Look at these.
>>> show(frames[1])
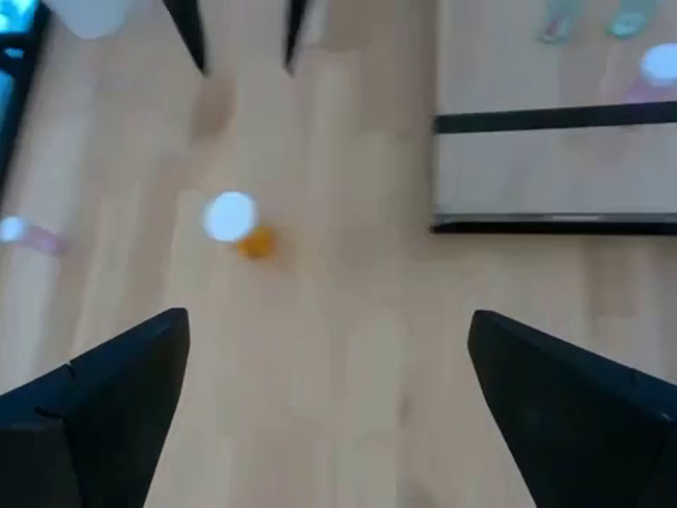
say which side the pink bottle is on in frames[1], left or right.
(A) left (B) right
A
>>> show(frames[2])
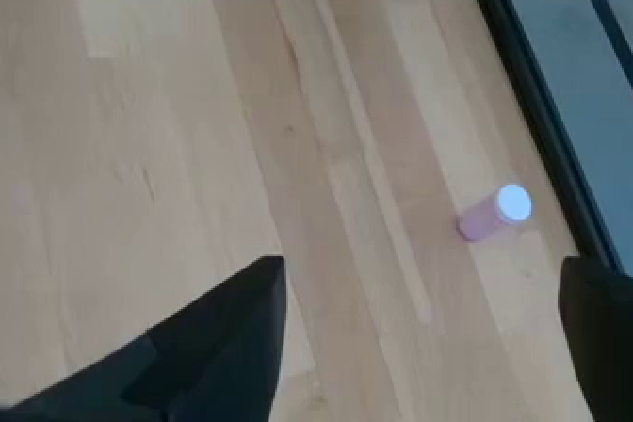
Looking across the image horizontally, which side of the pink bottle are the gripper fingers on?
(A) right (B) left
B
